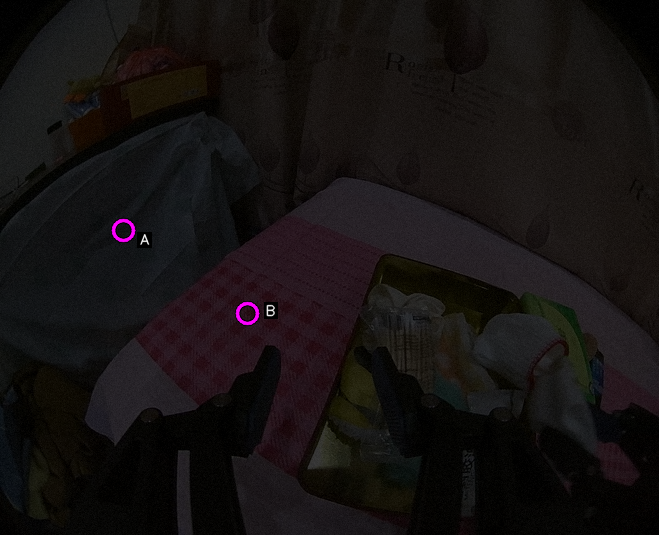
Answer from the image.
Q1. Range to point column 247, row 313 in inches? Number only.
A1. 10.4

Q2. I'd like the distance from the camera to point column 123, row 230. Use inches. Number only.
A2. 19.2

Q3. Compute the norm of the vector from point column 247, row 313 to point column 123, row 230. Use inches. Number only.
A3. 20.2

